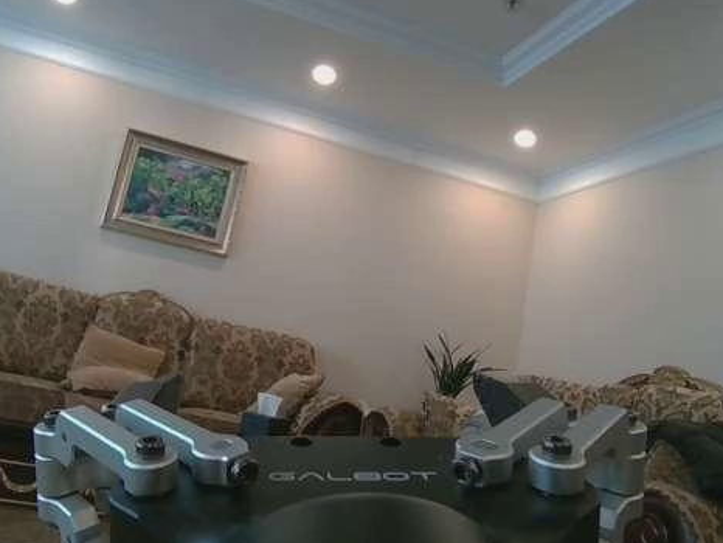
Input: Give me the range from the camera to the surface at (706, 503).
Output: Maybe 1.44m.
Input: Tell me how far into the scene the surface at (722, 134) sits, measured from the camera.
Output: 3.36m, roughly.
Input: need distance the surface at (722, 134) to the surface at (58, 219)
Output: ~3.76m
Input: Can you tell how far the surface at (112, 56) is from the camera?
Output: It's roughly 3.71m from the lens.
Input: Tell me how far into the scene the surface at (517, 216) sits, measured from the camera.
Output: 4.72m, roughly.
